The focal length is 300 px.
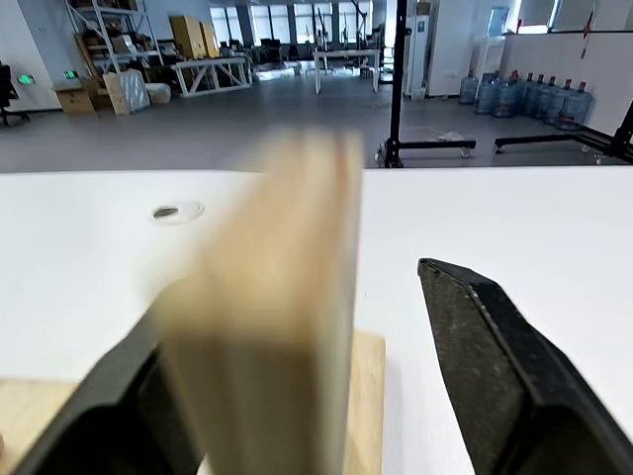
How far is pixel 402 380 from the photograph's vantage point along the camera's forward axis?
0.172 m

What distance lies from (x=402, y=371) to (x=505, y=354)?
5.13 inches

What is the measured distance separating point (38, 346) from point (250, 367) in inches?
9.40

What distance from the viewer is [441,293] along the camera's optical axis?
0.084 meters

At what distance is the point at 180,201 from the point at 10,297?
18.5 centimetres

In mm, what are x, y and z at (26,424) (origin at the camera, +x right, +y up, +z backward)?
(-161, -92, -157)

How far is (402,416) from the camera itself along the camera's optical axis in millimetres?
157

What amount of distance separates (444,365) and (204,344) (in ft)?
0.212

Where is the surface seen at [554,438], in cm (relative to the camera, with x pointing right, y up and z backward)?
(3.9, -3.2, -5.2)

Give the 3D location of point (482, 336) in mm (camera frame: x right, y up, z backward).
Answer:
(32, -18, -63)

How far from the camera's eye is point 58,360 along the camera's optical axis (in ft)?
0.625

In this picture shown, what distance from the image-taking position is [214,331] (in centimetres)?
5.0

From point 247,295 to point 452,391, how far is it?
59 millimetres

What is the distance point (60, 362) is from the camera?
7.44 inches

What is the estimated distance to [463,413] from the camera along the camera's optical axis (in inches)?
2.87

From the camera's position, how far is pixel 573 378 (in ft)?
0.175

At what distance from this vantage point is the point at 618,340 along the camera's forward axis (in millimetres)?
187
